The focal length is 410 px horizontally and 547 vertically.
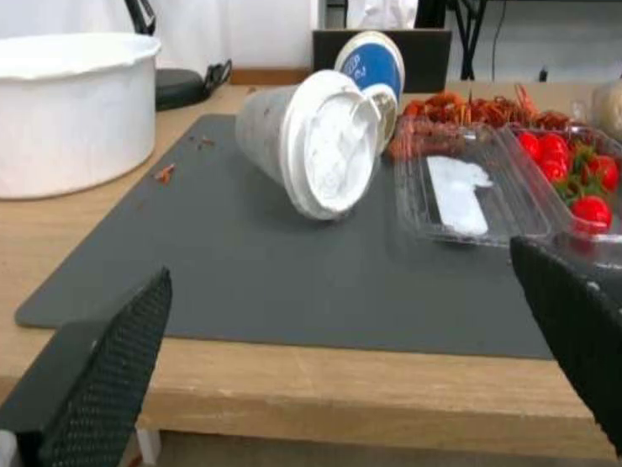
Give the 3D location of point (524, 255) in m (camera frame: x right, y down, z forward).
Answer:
(0.058, 0.004, 0.112)

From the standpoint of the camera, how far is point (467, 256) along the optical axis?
299mm

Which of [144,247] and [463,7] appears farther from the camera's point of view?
[463,7]

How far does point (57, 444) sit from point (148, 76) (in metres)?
0.407

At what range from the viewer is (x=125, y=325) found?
0.089 meters

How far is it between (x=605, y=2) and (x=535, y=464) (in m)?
2.278

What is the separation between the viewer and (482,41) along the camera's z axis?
263.3 cm

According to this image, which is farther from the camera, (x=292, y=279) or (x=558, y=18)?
(x=558, y=18)

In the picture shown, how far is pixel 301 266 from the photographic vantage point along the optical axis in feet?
0.963

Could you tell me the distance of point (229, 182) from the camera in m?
0.410

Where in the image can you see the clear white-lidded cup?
(313, 145)

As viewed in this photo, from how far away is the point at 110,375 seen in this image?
0.273 ft

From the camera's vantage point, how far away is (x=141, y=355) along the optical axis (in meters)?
0.097

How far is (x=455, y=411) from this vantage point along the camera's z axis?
0.645 feet

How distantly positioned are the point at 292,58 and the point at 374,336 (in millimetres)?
602

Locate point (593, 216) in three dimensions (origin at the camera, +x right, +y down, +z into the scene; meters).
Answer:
(0.202, -0.009, 0.293)

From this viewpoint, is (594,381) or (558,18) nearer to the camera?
(594,381)

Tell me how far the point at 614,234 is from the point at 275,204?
25.4 cm
